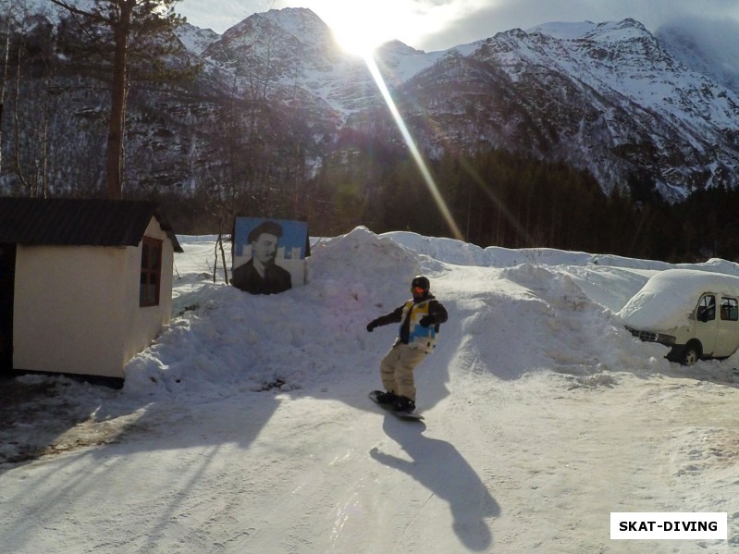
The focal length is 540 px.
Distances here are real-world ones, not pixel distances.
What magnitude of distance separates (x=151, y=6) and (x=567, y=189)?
4872 centimetres

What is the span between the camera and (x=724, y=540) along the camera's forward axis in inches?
139

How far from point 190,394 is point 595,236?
53090 mm

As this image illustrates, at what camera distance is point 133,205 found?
8.78 meters

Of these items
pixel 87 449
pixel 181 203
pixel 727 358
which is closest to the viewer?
pixel 87 449

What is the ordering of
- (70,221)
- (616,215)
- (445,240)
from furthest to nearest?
(616,215) → (445,240) → (70,221)

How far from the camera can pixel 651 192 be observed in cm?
7878

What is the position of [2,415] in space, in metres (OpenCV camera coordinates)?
(-4.39, 1.66, 6.51)

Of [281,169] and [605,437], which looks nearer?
[605,437]

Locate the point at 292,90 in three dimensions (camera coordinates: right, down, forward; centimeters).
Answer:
(-328, -797, 2319)

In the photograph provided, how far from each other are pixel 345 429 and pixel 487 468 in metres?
1.89

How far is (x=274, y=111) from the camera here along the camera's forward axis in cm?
1911

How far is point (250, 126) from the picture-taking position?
56.7 feet

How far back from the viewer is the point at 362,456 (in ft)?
18.4

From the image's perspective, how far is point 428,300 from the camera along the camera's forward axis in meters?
7.02

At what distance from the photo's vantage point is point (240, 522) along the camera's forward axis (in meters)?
4.08

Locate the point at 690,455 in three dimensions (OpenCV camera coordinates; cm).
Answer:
(308, 171, 521)

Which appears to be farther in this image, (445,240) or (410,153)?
(410,153)

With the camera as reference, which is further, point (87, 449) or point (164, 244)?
point (164, 244)

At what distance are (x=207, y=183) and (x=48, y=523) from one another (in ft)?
52.6

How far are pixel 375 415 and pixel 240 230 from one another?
7.18 m

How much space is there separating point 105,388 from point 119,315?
3.54 feet

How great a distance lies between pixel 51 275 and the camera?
8387 millimetres
